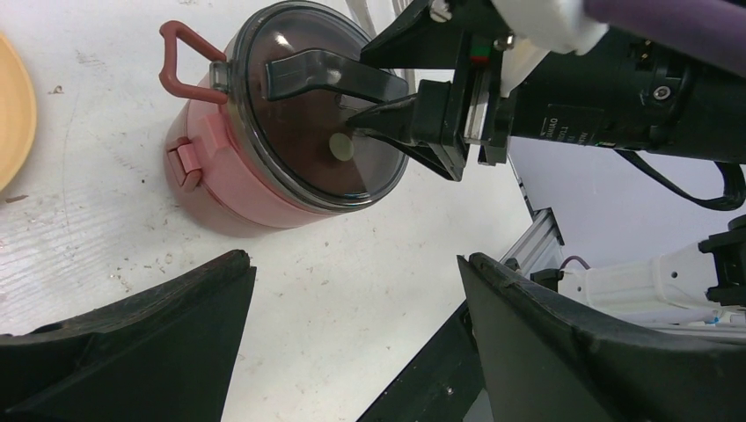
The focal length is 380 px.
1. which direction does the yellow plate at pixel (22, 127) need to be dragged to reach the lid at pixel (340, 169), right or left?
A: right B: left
A
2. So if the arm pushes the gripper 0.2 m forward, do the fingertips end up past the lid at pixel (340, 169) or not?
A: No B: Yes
B
